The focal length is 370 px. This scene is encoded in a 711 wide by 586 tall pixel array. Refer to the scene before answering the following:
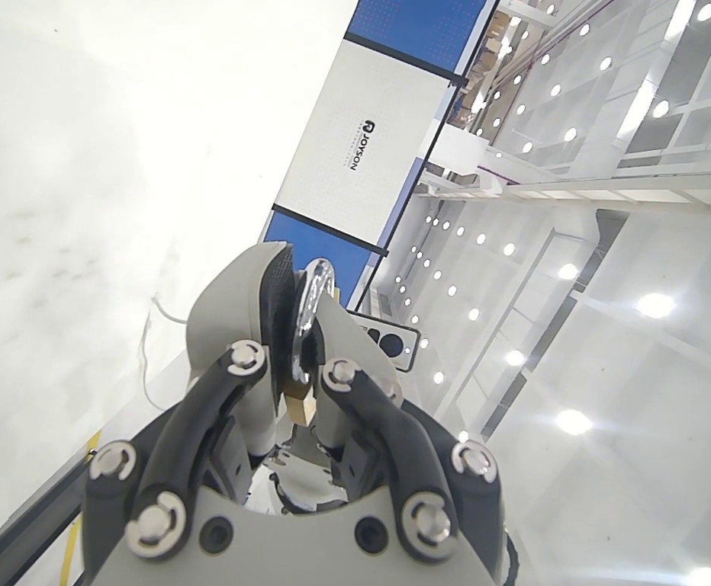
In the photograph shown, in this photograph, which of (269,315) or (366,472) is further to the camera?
(269,315)

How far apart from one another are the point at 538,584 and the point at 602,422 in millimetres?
2019

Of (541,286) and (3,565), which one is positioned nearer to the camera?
(3,565)

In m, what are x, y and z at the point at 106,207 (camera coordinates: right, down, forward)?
(-0.143, -0.049, 0.189)

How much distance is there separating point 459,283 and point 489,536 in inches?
301.05

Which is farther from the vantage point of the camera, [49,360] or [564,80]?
[564,80]

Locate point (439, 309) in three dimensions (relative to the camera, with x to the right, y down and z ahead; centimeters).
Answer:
(166.0, 33.3, 764.3)

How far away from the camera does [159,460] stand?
0.066 metres

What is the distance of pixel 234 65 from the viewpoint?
0.262 metres

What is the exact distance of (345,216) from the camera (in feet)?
9.009

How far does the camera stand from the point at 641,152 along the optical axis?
15.329 feet

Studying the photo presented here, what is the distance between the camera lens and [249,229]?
55.1cm

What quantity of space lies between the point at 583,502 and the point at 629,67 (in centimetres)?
540.6

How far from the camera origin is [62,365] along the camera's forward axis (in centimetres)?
21.7

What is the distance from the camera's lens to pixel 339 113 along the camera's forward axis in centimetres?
250.1

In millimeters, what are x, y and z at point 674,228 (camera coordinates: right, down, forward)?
(3578, -727, 4384)

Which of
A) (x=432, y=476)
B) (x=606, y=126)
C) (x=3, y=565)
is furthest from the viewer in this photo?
(x=606, y=126)

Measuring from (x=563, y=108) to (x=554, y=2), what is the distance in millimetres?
2084

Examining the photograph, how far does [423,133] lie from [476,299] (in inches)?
193.03

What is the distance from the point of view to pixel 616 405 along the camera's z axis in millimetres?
4439

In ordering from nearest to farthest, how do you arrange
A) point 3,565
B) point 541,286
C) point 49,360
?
point 49,360 < point 3,565 < point 541,286

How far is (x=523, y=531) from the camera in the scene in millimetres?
4819

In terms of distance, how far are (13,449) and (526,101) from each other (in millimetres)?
8287
